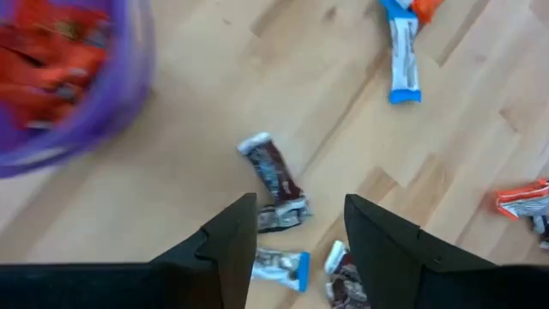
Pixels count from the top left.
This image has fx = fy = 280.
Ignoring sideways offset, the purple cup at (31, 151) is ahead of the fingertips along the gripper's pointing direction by 16 mm.
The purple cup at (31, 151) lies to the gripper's left.
